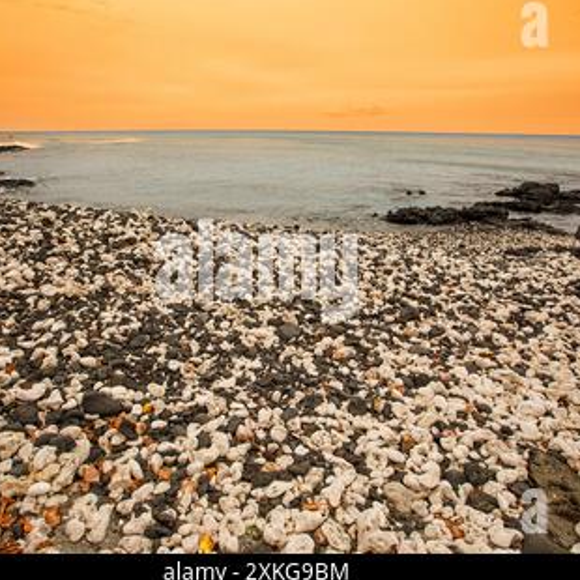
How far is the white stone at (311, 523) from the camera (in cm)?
423.8
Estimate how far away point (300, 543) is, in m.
4.035
